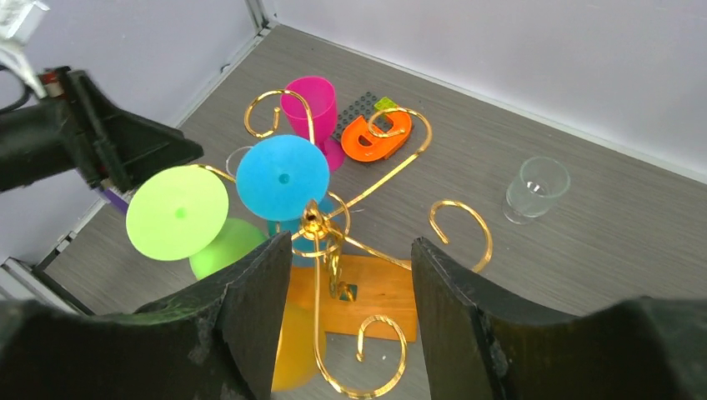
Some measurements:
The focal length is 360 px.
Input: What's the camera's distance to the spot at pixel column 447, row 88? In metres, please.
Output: 0.741 m
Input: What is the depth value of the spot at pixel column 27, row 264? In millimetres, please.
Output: 666 mm
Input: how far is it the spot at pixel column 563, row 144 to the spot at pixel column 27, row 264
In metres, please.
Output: 1.020 m
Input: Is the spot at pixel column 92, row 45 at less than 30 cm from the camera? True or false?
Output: False
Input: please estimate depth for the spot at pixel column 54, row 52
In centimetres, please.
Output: 57.2 cm
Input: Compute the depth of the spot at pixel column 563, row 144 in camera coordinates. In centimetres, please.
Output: 65.9 cm
